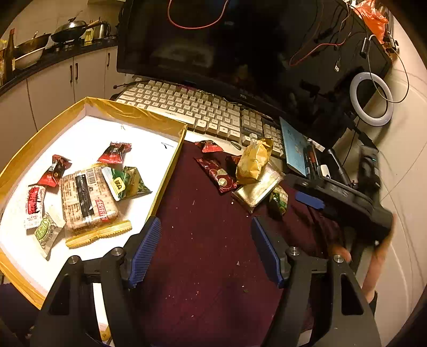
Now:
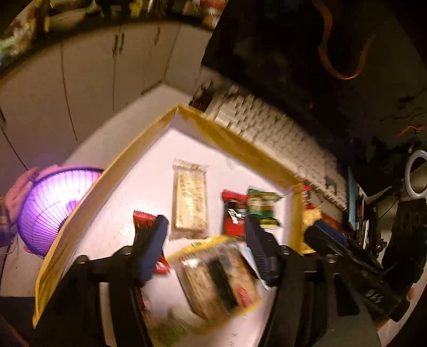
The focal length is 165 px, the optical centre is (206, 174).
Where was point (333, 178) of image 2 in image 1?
[255, 127]
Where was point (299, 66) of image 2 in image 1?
[184, 41]
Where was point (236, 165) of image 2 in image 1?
[130, 127]
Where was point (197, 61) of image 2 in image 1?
hidden
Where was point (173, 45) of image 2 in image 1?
hidden
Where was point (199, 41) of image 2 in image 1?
hidden
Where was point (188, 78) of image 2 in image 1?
hidden
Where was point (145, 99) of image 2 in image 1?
hidden
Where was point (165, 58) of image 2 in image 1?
[119, 78]
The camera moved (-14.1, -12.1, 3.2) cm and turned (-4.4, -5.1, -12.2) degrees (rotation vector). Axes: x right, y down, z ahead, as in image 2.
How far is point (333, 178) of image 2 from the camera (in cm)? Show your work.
Same point in image 1: (255, 127)
Lens distortion: too large to triangulate
Depth by eye ≈ 32.5 cm
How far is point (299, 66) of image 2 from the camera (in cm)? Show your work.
Same point in image 1: (184, 41)
Lens distortion: too large to triangulate
Depth by eye ≈ 23.3 cm
